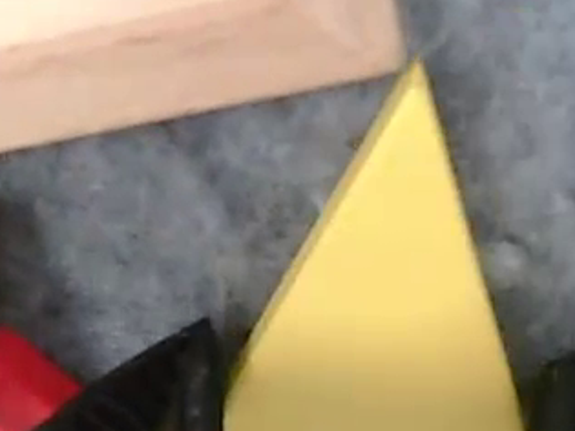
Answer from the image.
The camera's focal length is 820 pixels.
(1) Looking at this photo, what's the depth of pixel [271, 234]?
Solution: about 11.0 centimeters
(2) Does the camera see pixel [484, 373] at a greater distance than the square wooden tray at pixel [52, 55]?
Solution: yes
(3) How far off is pixel [205, 238] from whoever took this picture?
Solution: about 11.0 centimeters
(4) 20 centimeters — is pixel [146, 179] closer than that to the camera?
Solution: yes
(5) Give me the range from the camera to pixel [501, 347].
Solution: about 10.8 centimeters
(6) Give the depth of pixel [530, 199] relative to the camera.
Solution: about 10.6 centimeters
(7) Guess how far pixel [216, 309] is from the lens.
Solution: about 11.5 centimeters
(8) Please give distance of pixel [271, 234] from pixel [205, 238].
Solution: about 0.9 centimeters
